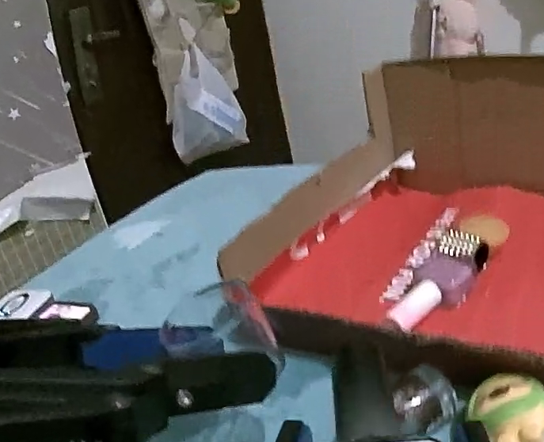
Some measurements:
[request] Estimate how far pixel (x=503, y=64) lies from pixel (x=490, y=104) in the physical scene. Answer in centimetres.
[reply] 4.1 centimetres.
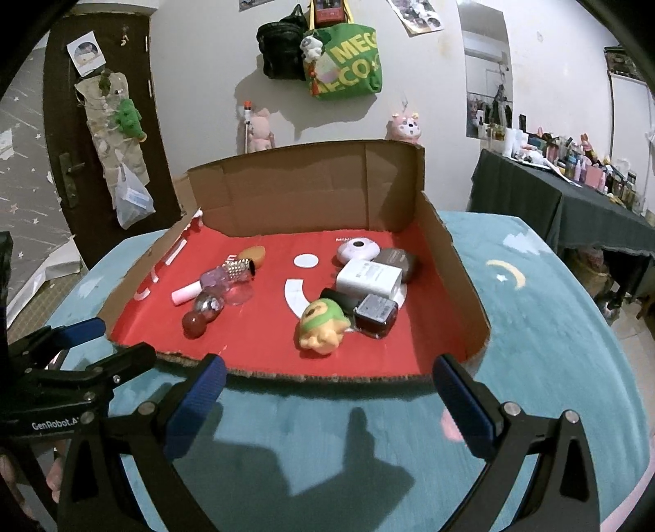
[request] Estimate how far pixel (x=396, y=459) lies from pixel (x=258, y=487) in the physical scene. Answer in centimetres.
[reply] 9.7 centimetres.
